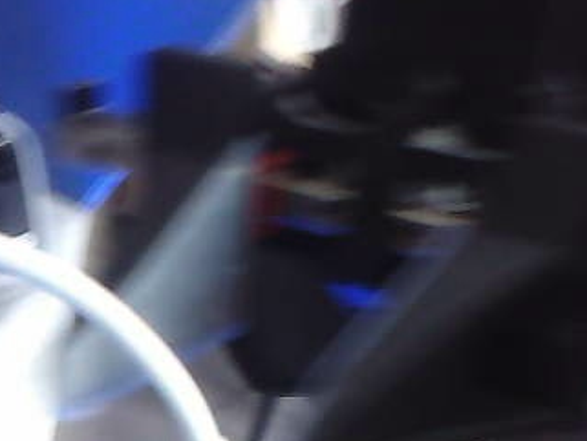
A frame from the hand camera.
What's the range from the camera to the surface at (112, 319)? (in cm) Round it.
9 cm.
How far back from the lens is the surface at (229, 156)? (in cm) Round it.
16 cm.
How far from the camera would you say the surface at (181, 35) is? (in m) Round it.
0.60 m.
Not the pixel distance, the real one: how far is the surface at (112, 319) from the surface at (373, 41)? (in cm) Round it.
11 cm.
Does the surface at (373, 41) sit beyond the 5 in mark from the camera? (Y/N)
Y.
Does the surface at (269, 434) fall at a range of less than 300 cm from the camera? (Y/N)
Y.
